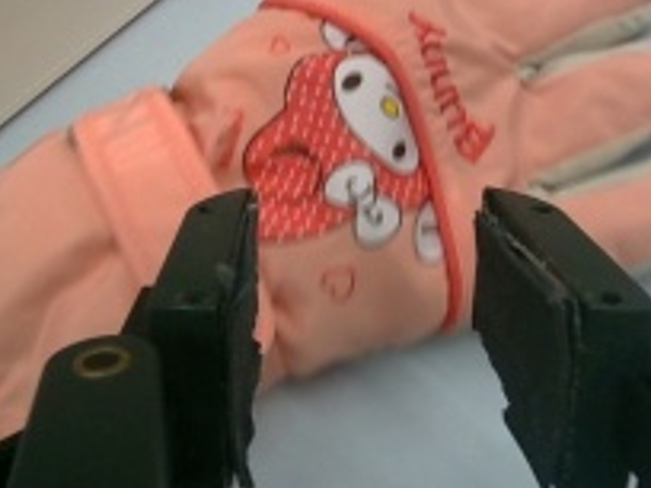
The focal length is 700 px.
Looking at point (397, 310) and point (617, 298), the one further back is point (397, 310).
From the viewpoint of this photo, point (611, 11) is 7 inches away.
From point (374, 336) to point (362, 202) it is 1 inch.
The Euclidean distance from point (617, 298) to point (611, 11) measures 5 inches.
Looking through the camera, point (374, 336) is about 6 inches away.
